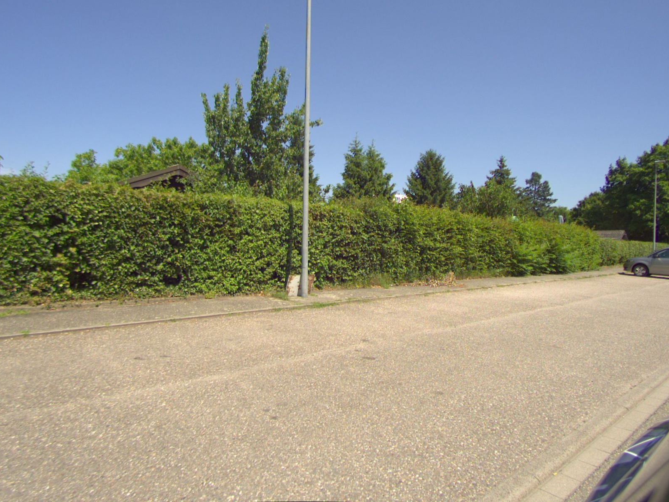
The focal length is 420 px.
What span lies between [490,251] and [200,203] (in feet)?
41.7

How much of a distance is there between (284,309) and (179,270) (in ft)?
7.72

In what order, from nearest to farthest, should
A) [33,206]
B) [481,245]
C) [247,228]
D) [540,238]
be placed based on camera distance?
[33,206] → [247,228] → [481,245] → [540,238]

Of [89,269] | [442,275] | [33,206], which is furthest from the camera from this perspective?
[442,275]

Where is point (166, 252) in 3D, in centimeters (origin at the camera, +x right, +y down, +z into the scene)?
(-340, 2, 817)

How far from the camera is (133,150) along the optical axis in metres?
18.4

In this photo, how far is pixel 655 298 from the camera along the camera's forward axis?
13115 millimetres

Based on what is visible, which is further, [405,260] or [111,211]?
[405,260]

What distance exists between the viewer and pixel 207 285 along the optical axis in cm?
875

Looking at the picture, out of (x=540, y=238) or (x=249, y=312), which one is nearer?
(x=249, y=312)

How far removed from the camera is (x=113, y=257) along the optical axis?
7.45 metres

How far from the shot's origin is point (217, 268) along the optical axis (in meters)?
8.88

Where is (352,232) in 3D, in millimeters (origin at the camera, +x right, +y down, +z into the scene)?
(475, -491, 11523)

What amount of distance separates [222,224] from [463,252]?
31.7ft

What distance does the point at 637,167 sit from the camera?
174ft

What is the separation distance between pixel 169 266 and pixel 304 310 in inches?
113

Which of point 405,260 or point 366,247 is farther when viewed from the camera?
point 405,260

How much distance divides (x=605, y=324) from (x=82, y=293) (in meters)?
9.73

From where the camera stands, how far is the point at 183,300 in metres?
8.08

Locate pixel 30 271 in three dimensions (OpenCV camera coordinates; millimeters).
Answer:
(-5130, 339, 6661)

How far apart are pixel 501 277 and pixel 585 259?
8.24m

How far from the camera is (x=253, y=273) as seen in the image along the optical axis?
9.53 meters

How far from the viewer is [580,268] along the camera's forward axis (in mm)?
23340
